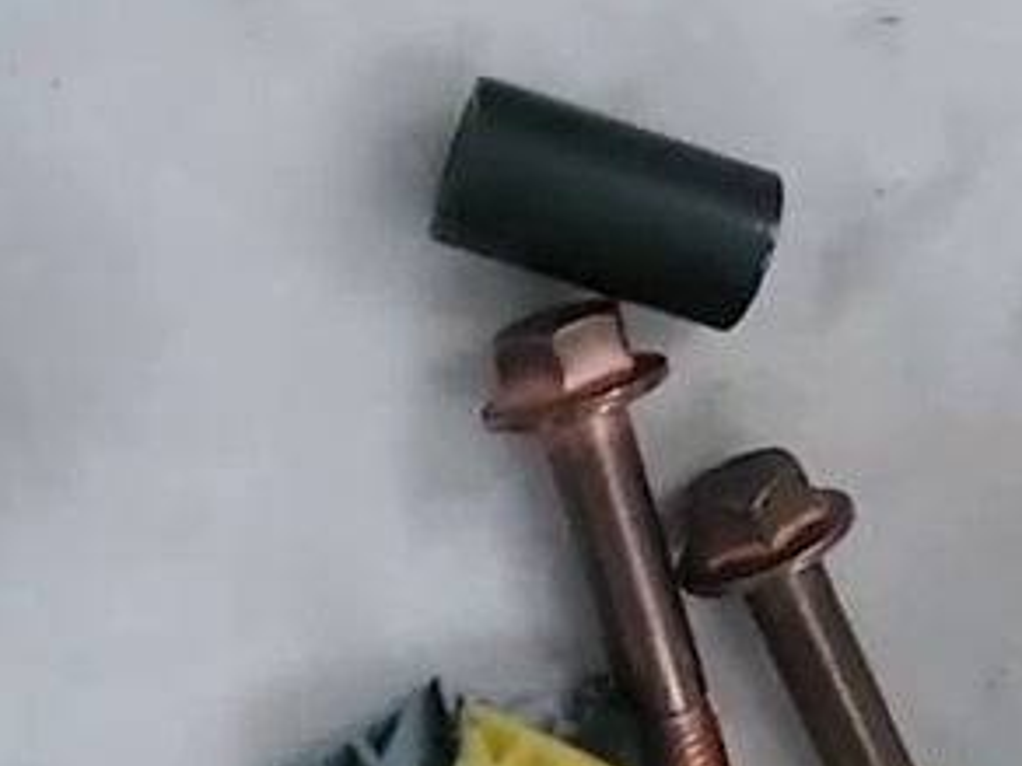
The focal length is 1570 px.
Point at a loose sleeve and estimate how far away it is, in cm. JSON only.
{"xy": [607, 201], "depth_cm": 16.7}
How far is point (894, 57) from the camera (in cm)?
18.2
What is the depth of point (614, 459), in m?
0.172
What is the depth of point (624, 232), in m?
0.167
